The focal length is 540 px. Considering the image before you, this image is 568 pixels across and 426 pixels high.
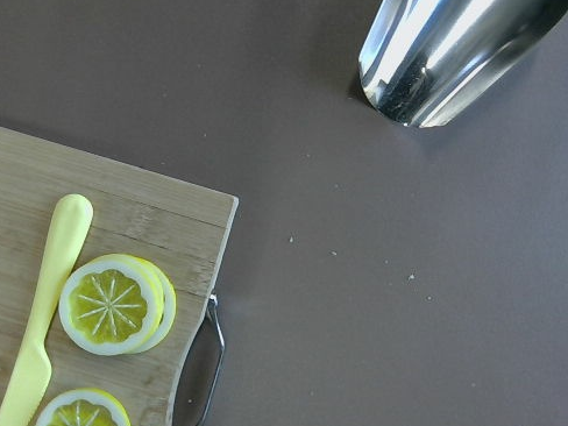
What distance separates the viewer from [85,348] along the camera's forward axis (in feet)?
1.044

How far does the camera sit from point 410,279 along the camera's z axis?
0.344 meters

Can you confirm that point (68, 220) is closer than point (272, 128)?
Yes

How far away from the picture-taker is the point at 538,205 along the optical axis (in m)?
0.341

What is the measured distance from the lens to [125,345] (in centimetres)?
31.8

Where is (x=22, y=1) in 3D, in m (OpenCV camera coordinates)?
(-0.167, -0.135, 0.346)

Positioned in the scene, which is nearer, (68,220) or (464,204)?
(68,220)

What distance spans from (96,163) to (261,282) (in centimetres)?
12.6

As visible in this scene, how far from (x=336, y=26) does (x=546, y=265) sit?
203 mm

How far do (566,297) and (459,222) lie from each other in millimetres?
84

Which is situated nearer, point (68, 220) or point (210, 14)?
point (68, 220)

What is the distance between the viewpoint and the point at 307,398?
346mm

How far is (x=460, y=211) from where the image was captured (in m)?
0.343

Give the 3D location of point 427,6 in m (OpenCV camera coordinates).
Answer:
(0.085, -0.122, 0.317)

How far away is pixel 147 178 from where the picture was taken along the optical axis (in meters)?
0.330

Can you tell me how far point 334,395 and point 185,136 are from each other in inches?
7.55

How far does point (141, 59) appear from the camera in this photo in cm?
34.5

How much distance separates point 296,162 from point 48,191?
0.503ft

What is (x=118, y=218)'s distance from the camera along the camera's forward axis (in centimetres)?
33.0

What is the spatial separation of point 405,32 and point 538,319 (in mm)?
199

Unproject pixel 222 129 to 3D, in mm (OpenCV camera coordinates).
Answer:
(-39, -53, 345)
